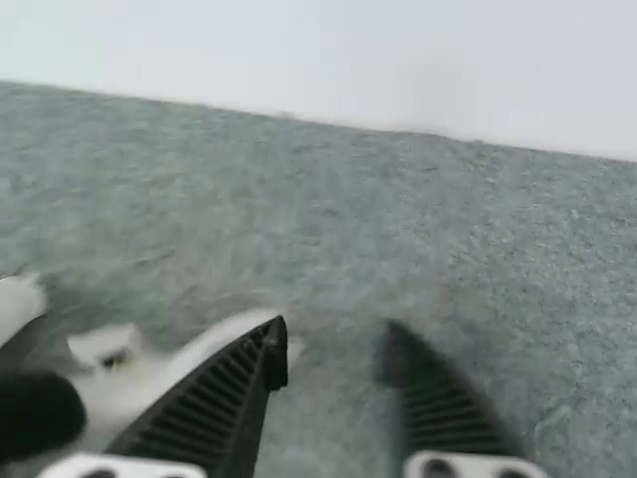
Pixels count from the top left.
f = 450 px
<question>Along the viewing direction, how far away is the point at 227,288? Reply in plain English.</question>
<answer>Looking through the camera, the point at 227,288 is about 29.4 centimeters away.</answer>
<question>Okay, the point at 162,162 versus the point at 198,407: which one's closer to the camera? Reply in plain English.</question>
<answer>Looking at the point at 162,162 and the point at 198,407, what sits nearer the lens is the point at 198,407.</answer>
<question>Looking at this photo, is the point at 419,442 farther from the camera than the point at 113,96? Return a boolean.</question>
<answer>False</answer>
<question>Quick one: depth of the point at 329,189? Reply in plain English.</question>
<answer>The distance from the camera to the point at 329,189 is 34.4 centimeters.</answer>
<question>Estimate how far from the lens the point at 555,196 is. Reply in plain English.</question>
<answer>The point at 555,196 has a depth from the camera of 36.9 centimeters.</answer>
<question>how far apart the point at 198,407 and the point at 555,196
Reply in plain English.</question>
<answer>A string stretched from the point at 198,407 to the point at 555,196 would measure 35.7 centimeters.</answer>
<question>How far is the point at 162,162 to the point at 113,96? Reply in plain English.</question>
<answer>The distance separating the point at 162,162 and the point at 113,96 is roughly 9.1 centimeters.</answer>
